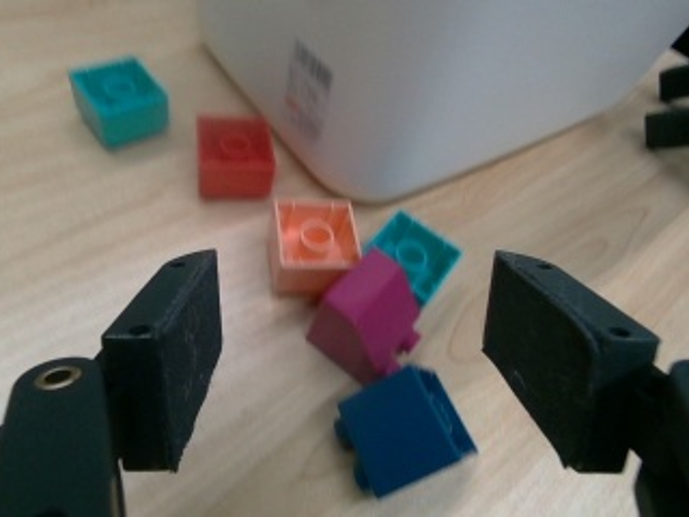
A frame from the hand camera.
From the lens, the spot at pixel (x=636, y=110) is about 35.3 cm away.
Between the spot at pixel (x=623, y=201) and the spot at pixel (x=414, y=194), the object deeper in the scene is the spot at pixel (x=623, y=201).
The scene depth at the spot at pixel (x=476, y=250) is 22.9 cm.
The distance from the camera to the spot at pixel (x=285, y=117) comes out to 20.9 cm.
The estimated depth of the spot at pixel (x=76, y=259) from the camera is 17.1 cm.
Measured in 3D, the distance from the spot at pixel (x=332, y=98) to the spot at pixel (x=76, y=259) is 11.6 cm.
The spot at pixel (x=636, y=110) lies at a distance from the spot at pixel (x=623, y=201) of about 11.2 cm.
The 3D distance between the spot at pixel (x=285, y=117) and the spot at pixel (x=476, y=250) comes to 11.0 cm.
